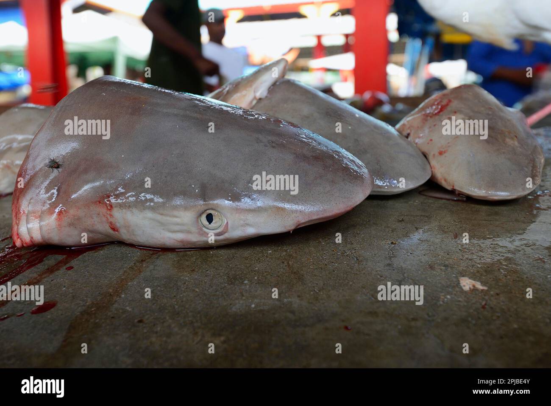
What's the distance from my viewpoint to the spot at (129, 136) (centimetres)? Depth: 154.3 cm.
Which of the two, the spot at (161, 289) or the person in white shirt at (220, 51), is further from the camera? The person in white shirt at (220, 51), I'd say.
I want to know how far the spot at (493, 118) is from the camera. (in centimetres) It's 199.7 cm away.
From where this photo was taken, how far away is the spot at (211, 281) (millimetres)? The spot at (211, 281) sits about 1385 mm away.
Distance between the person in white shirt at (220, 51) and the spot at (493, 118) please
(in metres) Somewhere around 2.513 m.
